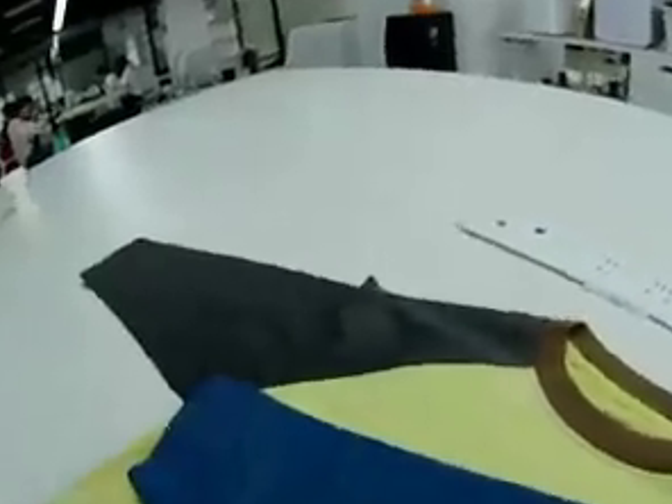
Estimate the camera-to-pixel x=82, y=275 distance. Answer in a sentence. It's about 0.473 m away.
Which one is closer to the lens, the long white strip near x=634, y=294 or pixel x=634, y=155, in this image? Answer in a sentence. It's the long white strip near x=634, y=294.
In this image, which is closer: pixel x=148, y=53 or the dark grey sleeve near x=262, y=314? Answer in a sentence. That's the dark grey sleeve near x=262, y=314.
